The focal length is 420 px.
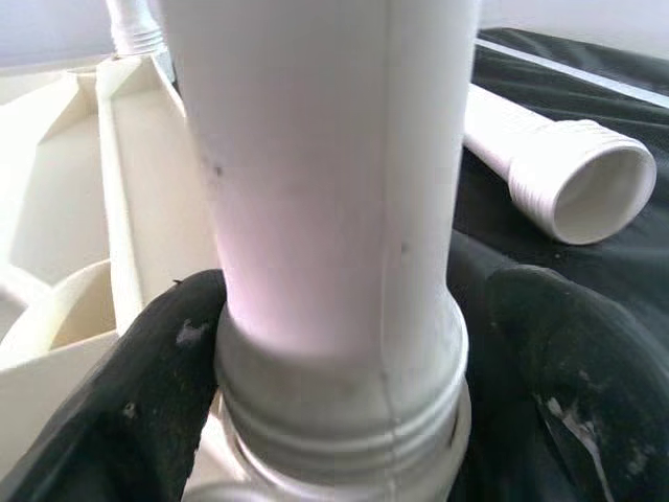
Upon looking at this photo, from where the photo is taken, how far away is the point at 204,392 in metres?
0.072

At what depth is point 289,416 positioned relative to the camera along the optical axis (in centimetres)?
6.4

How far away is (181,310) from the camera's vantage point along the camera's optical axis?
72mm

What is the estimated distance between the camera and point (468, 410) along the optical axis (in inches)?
3.27

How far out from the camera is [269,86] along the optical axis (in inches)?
1.86

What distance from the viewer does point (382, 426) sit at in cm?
6.2

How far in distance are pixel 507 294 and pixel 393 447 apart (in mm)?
41

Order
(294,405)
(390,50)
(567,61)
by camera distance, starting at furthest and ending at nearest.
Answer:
1. (567,61)
2. (294,405)
3. (390,50)

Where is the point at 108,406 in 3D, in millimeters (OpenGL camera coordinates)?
(-30, -22, -56)

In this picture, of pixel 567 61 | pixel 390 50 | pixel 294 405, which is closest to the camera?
pixel 390 50

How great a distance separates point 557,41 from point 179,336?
1.938 feet

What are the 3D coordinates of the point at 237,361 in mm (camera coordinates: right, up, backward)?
(-16, -19, -69)

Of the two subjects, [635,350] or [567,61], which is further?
[567,61]

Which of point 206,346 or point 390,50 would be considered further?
point 206,346

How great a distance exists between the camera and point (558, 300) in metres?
0.075

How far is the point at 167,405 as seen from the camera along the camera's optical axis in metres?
0.063

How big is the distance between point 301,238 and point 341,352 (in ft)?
0.058

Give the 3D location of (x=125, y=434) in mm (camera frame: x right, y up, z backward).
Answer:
(-28, -26, -57)

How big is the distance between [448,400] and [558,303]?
26 millimetres

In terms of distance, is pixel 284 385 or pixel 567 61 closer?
pixel 284 385

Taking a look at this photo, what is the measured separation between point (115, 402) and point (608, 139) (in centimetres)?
18.9

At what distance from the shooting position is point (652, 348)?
0.200 feet

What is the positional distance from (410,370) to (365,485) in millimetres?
20
